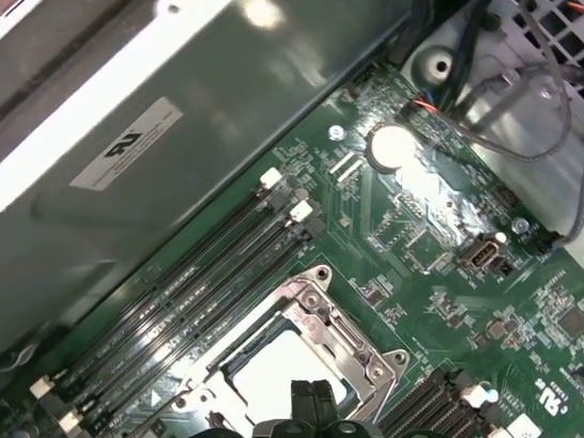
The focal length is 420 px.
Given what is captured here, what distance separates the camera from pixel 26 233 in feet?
0.33

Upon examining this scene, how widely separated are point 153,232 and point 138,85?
135 mm

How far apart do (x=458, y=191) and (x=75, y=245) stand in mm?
171

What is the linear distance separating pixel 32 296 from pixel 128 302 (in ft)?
0.21

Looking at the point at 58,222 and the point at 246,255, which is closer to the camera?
the point at 58,222

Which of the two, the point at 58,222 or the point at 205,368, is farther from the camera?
the point at 205,368

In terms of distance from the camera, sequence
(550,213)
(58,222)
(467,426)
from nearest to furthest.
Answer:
(58,222) → (467,426) → (550,213)

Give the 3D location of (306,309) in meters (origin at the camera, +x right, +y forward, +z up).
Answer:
(0.007, 0.201, -0.043)

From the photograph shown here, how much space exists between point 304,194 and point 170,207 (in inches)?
2.55

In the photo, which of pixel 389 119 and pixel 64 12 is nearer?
pixel 64 12

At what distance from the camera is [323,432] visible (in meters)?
0.11

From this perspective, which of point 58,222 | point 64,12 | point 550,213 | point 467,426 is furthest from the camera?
point 550,213

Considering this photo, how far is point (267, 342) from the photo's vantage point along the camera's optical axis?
199 millimetres

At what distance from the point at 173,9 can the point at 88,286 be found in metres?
0.16

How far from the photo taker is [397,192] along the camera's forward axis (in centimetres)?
21.0

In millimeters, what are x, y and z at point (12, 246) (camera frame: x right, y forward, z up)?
(-68, 101, -7)

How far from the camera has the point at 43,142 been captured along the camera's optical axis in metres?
0.06

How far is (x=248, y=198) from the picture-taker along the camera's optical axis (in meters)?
0.21

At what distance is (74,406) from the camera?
0.625 feet

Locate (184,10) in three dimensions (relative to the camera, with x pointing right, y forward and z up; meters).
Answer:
(-0.016, 0.062, 0.031)

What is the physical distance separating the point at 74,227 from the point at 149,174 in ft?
0.09

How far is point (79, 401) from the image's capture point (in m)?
0.20

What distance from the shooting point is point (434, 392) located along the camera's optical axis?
0.20m
